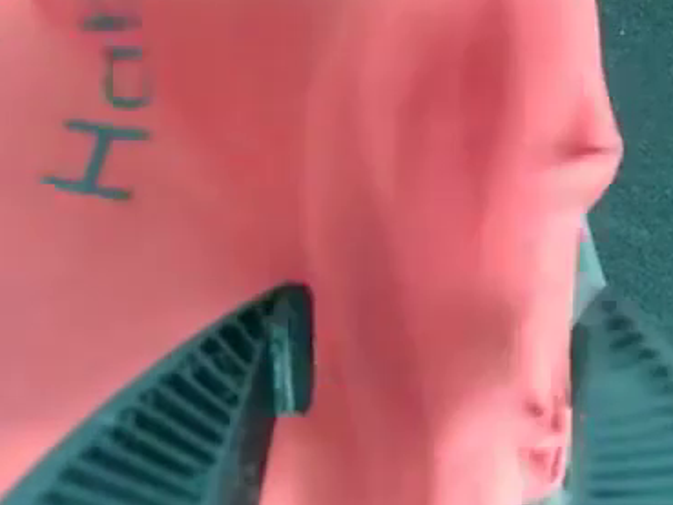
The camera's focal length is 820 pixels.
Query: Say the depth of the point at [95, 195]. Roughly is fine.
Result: 0.18 m.
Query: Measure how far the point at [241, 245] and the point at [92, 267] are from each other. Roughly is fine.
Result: 0.03 m.
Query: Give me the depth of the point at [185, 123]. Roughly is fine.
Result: 0.18 m.
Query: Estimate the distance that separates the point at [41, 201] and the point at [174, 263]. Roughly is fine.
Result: 0.03 m.
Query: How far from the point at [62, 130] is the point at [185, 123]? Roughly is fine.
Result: 0.03 m.
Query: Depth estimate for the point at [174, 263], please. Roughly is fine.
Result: 0.18 m.
